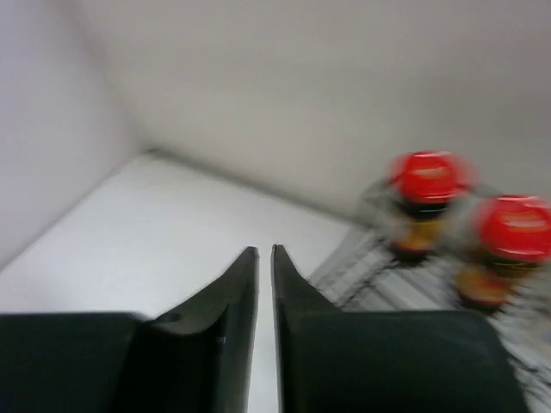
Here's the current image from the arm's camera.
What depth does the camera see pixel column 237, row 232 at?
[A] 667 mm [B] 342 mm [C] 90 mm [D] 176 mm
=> [A] 667 mm
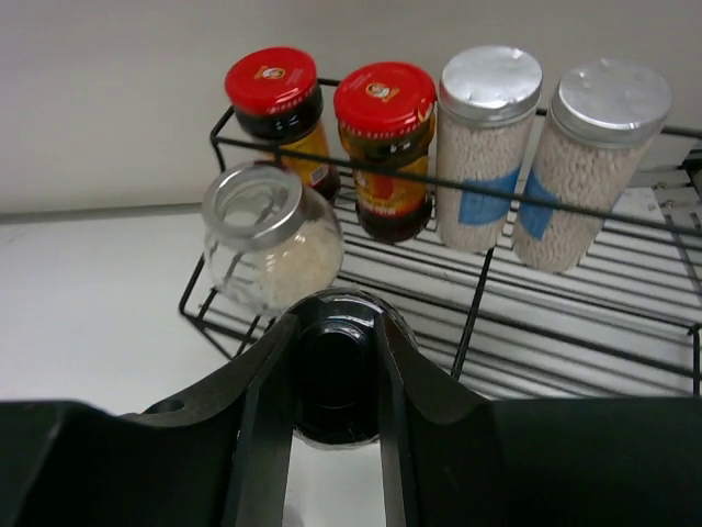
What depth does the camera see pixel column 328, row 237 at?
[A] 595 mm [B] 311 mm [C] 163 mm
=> [B] 311 mm
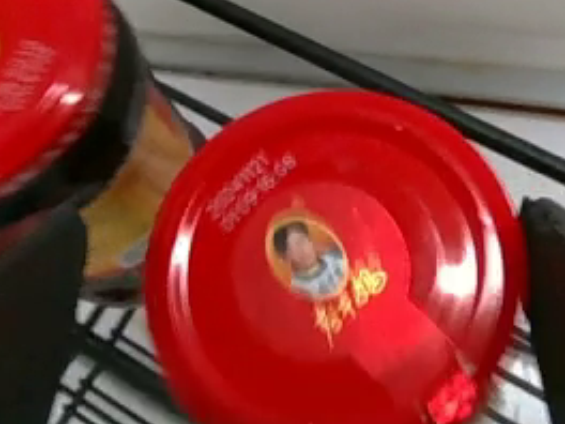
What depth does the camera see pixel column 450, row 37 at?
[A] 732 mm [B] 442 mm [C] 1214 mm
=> [B] 442 mm
